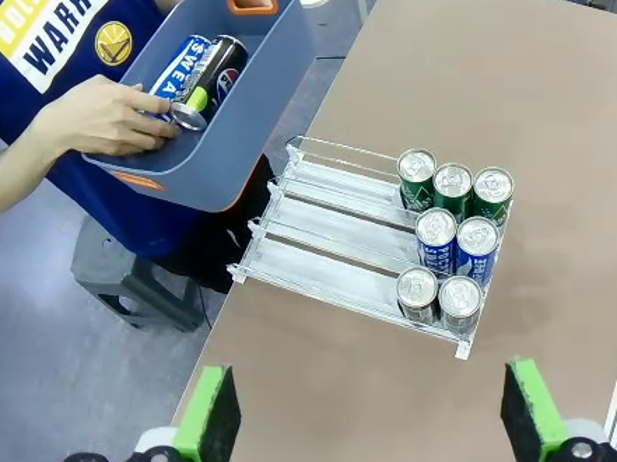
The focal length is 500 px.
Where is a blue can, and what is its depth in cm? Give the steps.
Position in the image: (476, 235)
Endpoints: (457, 248), (494, 254)
Size in the image = √((494 - 457)² + (254 - 248)²) = 37 px
True size ≈ 4.6 cm
Depth = focal length · true size / size in the image = 500 · 4.6 / 37 = 62.2 cm
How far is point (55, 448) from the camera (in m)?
1.533
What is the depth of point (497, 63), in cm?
89.3
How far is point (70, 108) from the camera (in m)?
0.499
